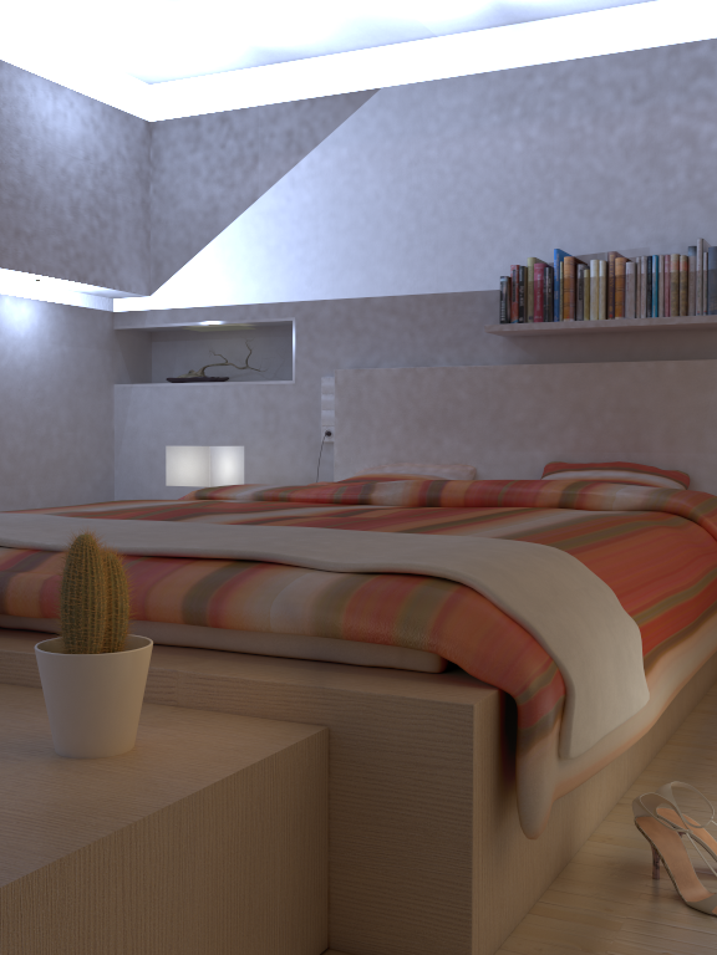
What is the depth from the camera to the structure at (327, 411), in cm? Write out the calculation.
Opposite edges: (327, 375), (327, 438)
Real size parallel to the image plane ≈ 28.0 cm
Apparent size = 438 - 375 = 63 px
Focal length ≈ 1100 px
Depth = focal length · real size / apparent size = 1100 · 28.0 / 63 = 488.9 cm
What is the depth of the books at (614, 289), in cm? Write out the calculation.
Opposite edges: (614, 251), (614, 319)
Real size parallel to the image plane ≈ 25.8 cm
Apparent size = 319 - 251 = 68 px
Depth = focal length · real size / apparent size = 1100 · 25.8 / 68 = 417.4 cm
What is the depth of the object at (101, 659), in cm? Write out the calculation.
Opposite edges: (98, 539), (59, 755)
Real size parallel to the image plane ≈ 27.5 cm
Apparent size = √((98 - 59)² + (755 - 539)²) = 219 px
Depth = focal length · real size / apparent size = 1100 · 27.5 / 219 = 138.1 cm
